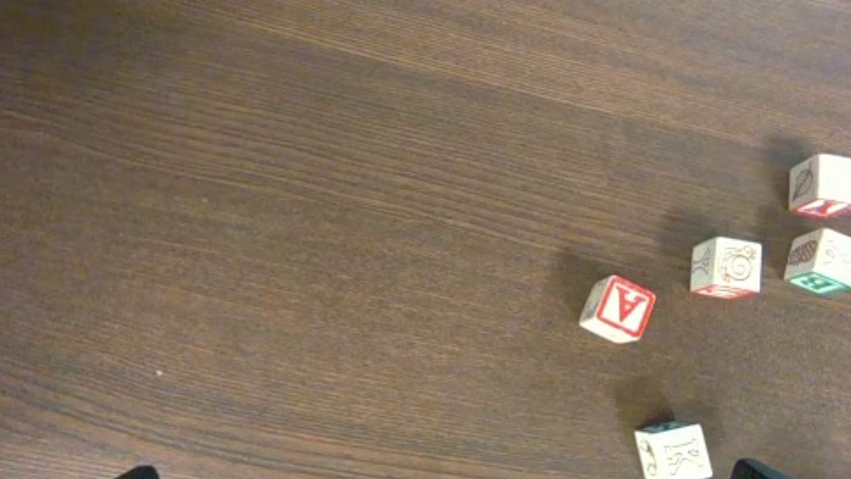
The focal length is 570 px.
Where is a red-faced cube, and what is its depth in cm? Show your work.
Location: (618, 304)
Opposite edges: (606, 337), (629, 283)
Size in the image = √((629 - 606)² + (337 - 283)²) = 59 px
Actual size ≈ 3.5 cm
Distance from the camera = focal length × actual size / size in the image = 570 × 3.5 / 59 = 33.8 cm
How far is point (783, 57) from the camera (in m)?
0.413
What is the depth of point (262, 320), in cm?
34.5
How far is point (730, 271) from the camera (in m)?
0.346
